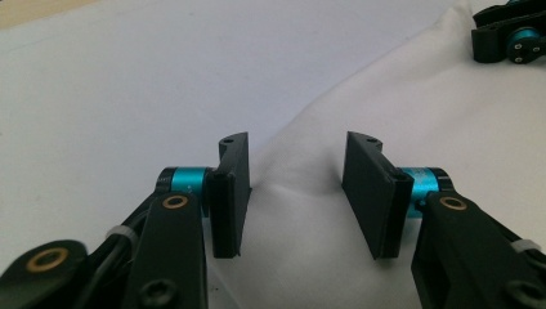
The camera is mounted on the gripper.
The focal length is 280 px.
Prompt: Please verify whether the lens is less than 9.2 centimeters from the cloth at (417, 110). Answer yes or no.
Response: No

Prompt: In this photo, does pixel (169, 192) lie less than 4 centimeters from the point the shot was taken from? Answer yes or no.
Response: No

Prompt: How far back from the lens is pixel (268, 75)? A rough figure will do.
Response: Around 17 centimeters

Prompt: what depth is pixel (21, 180) at
A rough figure will do.
Response: Around 12 centimeters

Prompt: What's the camera depth reading for pixel (22, 110)? A rough figure will do.
Response: Around 14 centimeters

Prompt: What's the range from the camera to pixel (474, 36)? A rough figure will do.
Response: Around 18 centimeters

